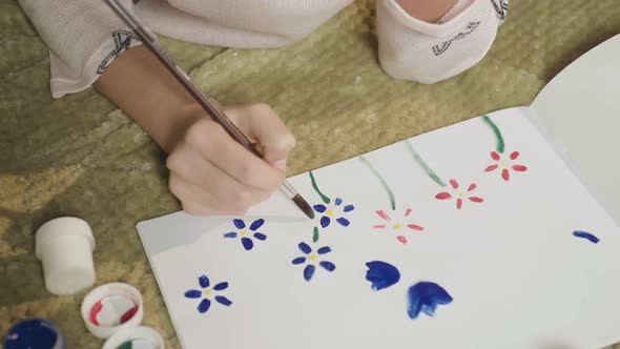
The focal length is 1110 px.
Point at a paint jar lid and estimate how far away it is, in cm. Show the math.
Location: (111, 309)
Opposite edges: (83, 319), (141, 298)
Apparent size = sqrt((141 - 83)**2 + (319 - 298)**2) = 62 px
Physical size ~ 3.2 cm
Distance from the camera = focal length * physical size / apparent size = 1110 * 3.2 / 62 = 57.3 cm
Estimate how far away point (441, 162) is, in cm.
65.4
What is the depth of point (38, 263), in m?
0.60
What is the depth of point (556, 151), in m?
0.66
